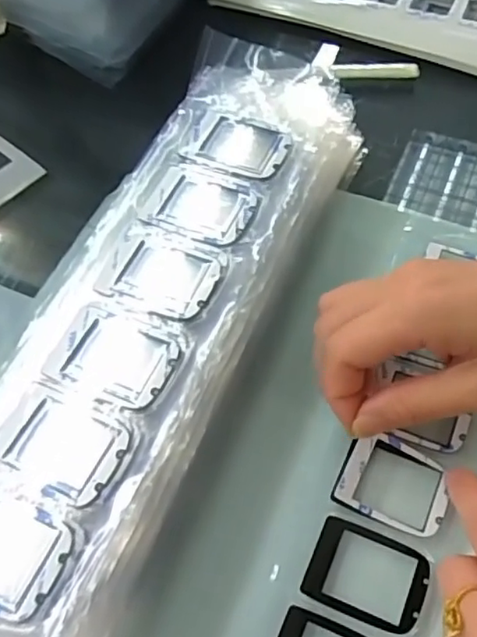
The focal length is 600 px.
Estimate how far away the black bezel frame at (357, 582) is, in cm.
26.3
